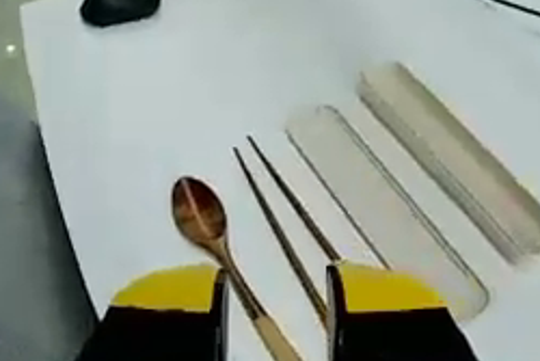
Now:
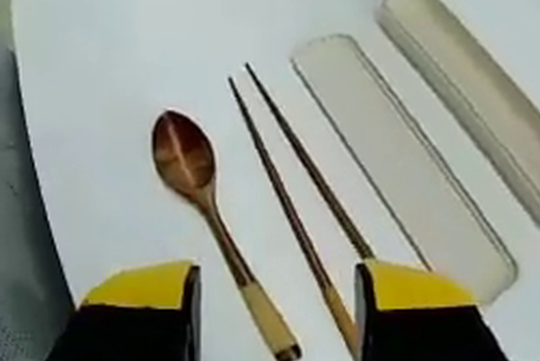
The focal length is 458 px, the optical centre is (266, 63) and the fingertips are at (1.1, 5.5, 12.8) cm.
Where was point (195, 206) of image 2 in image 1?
[211, 254]
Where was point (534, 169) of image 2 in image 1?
[499, 211]
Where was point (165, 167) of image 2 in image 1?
[183, 223]
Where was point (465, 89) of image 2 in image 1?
[435, 148]
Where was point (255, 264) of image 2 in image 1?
[265, 301]
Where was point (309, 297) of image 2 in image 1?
[312, 326]
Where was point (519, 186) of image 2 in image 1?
[486, 226]
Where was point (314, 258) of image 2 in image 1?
[314, 294]
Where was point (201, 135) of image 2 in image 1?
[213, 195]
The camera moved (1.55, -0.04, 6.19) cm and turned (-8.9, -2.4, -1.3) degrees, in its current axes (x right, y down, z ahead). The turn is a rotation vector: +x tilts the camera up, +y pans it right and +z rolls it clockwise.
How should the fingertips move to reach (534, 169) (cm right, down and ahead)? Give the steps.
In image 1: (499, 211)
Lens distortion: too large to triangulate
Estimated depth ≈ 29.1 cm
Right of the camera ≈ 19.9 cm
Down from the camera ≈ 7.9 cm
From the fingertips = (right, down, depth) - fingertips = (19.9, 7.9, 29.1) - (1.1, 5.5, 12.8) = (18.8, 2.4, 16.3) cm
Between the fingers? no
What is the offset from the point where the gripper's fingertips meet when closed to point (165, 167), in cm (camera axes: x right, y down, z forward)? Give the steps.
In image 1: (183, 223)
Lens distortion: small
Without the rotation = (183, 223) rotated by (8.9, 2.4, 1.3) degrees = (203, 144)
Disparity in x = 203 - 165 = 38 px
Pixels from centre = 203 - 266 = -63 px
Depth = (focal length * move right - pixels from centre * move ahead) / disparity = (458 * 1.55 - (-63) * 6.19) / 38 = (709.9 - (-389.97)) / 38 = 1099.87 / 38 = 28.9 cm
Right of the camera ≈ -6.6 cm
Down from the camera ≈ 6.8 cm
From the fingertips = (right, down, depth) - fingertips = (-6.6, 6.8, 28.9) - (1.1, 5.5, 12.8) = (-7.7, 1.3, 16.1) cm
Between the fingers? no
